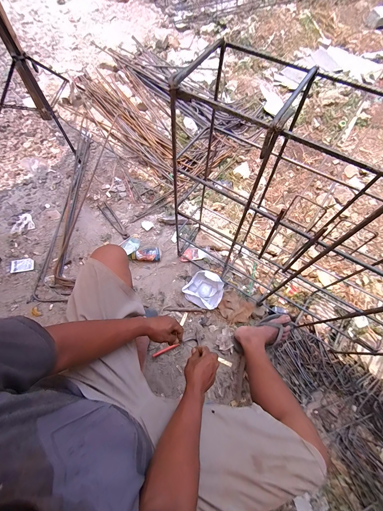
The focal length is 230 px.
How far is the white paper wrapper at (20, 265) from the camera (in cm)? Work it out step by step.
Edges: (10, 267), (34, 263)
Real size across the view ≈ 10.7 cm
Apparent size = √((34 − 10)² + (267 − 263)²) = 24 px
Distance from the camera = focal length × real size ÷ apparent size = 230 × 10.7 ÷ 24 = 102.5 cm
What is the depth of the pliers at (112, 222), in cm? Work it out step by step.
Edges: (101, 203), (127, 238)
Real size across the view ≈ 22.2 cm
Apparent size = √((127 − 101)² + (238 − 203)²) = 44 px
Distance from the camera = focal length × real size ÷ apparent size = 230 × 22.2 ÷ 44 = 116.0 cm
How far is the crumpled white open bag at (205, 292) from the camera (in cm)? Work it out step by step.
Edges: (183, 287), (217, 306)
Real size across the view ≈ 17.6 cm
Apparent size = √((217 − 183)² + (306 − 287)²) = 39 px
Distance from the camera = focal length × real size ÷ apparent size = 230 × 17.6 ÷ 39 = 103.8 cm
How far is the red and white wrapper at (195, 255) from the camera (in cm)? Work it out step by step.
Edges: (181, 256), (207, 255)
Real size across the view ≈ 12.9 cm
Apparent size = √((207 − 181)² + (256 − 255)²) = 26 px
Distance from the camera = focal length × real size ÷ apparent size = 230 × 12.9 ÷ 26 = 114.1 cm
